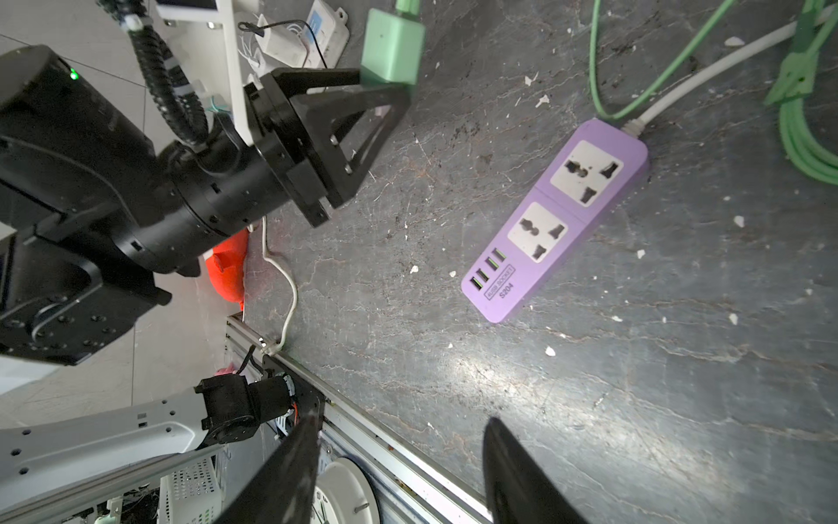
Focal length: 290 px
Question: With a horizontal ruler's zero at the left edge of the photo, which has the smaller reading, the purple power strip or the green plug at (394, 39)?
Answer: the green plug

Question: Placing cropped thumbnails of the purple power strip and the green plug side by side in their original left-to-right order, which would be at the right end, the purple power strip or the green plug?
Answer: the purple power strip

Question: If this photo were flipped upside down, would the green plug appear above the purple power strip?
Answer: no

